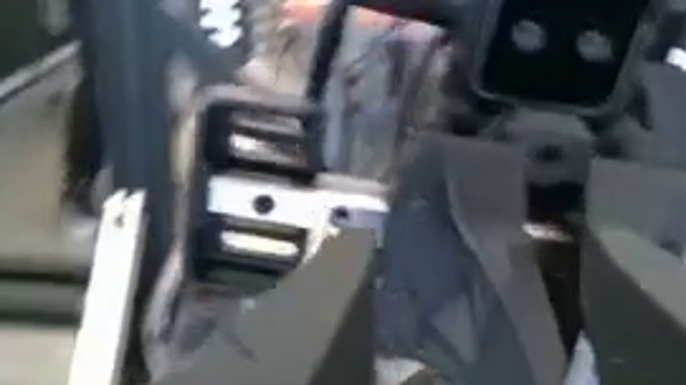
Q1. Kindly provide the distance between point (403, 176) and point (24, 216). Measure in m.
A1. 2.692 m

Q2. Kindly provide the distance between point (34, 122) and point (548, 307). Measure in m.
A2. 3.646 m

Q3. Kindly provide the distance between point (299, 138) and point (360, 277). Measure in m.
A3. 0.133 m

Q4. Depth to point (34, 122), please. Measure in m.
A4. 3.536 m

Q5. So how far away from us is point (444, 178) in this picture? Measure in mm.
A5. 189 mm

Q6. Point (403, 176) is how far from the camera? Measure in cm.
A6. 19.2 cm

